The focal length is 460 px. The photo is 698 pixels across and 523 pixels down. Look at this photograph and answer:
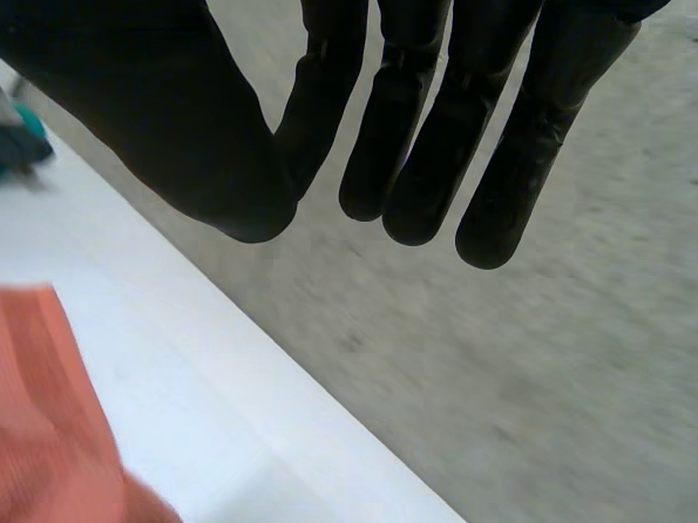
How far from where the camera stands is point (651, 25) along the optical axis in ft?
1.590

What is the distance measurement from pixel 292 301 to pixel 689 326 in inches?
17.78

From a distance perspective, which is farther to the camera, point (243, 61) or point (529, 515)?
point (243, 61)

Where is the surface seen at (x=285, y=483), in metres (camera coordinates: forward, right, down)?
(0.402, -0.055, 0.193)

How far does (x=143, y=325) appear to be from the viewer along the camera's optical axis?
0.468m

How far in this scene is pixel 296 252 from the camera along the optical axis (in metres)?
0.630

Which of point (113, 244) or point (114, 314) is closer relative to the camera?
point (114, 314)

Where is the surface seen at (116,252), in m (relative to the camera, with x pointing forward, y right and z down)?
(0.561, -0.285, -0.011)

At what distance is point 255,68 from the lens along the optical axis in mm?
659

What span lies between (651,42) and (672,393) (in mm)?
367

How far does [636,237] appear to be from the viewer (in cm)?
48.7

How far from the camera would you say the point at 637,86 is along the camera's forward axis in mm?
489

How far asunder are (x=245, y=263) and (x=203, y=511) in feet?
1.244

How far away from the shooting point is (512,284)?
0.530 m

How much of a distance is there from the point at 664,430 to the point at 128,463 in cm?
50.3

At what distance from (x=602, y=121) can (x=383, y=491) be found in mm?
461

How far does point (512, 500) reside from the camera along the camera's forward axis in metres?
0.526

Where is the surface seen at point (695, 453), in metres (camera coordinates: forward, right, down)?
(0.466, 0.347, 0.192)

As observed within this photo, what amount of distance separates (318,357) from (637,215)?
408 mm

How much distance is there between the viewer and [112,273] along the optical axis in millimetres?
515

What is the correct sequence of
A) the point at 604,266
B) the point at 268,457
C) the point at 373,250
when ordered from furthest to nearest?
the point at 373,250 > the point at 604,266 > the point at 268,457

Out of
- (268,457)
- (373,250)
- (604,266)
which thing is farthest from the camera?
(373,250)

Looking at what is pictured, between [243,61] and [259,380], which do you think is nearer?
[259,380]
